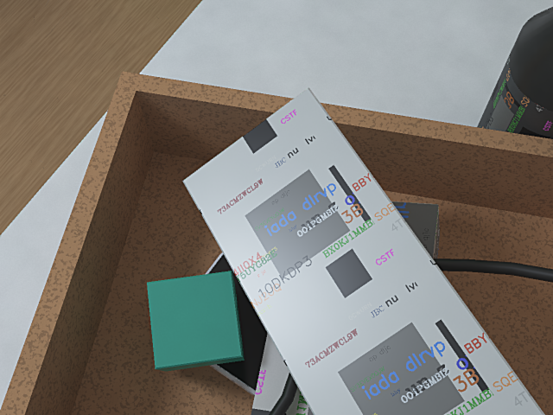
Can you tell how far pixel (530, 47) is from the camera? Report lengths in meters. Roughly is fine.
0.40

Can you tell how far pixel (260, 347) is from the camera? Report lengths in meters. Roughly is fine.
0.43

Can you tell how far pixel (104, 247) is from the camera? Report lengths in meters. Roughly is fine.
0.43

